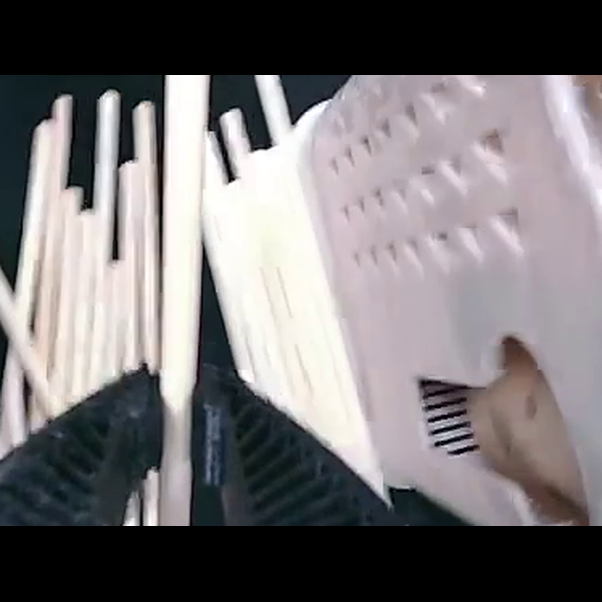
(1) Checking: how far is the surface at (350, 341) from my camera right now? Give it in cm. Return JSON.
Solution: {"value_cm": 26.3}
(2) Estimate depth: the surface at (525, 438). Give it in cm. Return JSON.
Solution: {"value_cm": 16.7}
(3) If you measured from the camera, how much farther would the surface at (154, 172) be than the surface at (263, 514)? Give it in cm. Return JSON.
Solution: {"value_cm": 15.2}
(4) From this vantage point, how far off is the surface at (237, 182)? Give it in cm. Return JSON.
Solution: {"value_cm": 25.7}
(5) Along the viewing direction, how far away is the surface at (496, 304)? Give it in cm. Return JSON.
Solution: {"value_cm": 15.8}
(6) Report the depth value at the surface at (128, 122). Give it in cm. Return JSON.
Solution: {"value_cm": 24.9}
